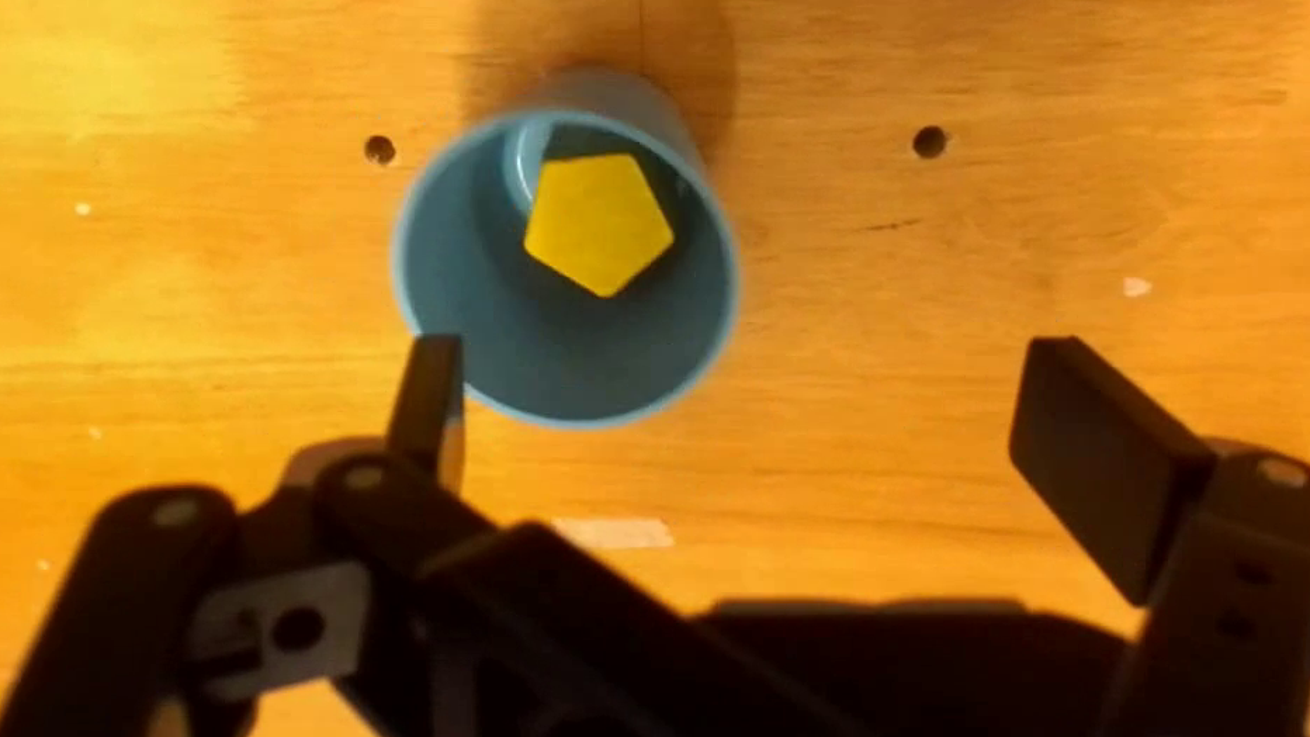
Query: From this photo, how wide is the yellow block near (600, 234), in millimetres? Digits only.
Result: 37
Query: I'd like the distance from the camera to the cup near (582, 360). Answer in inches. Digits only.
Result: 10.7
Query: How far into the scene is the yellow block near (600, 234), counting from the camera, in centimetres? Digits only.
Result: 26.6
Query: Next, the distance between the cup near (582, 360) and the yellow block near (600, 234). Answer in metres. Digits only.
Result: 0.034
